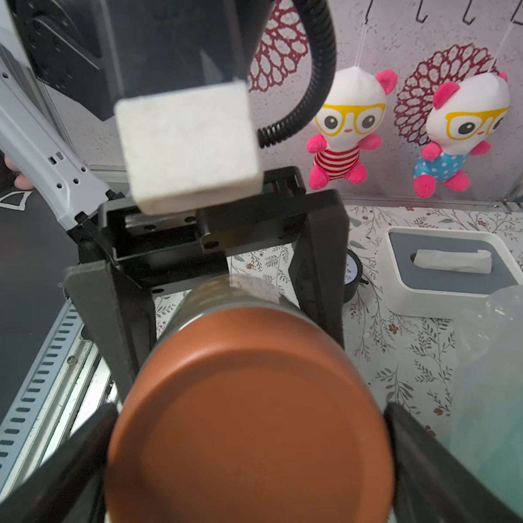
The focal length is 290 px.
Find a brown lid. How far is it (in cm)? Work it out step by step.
Location: (250, 434)
Edges: (120, 415), (381, 415)
Apparent span = 381 - 120 = 261 px
Real span ≈ 6.8 cm
Depth = focal length × real span / apparent span = 290 × 6.8 / 261 = 7.6 cm
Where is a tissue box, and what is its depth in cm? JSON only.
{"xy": [427, 293], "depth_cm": 40.8}
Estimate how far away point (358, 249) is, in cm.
53.4
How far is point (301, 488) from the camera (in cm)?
7.8
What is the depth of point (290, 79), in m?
0.544
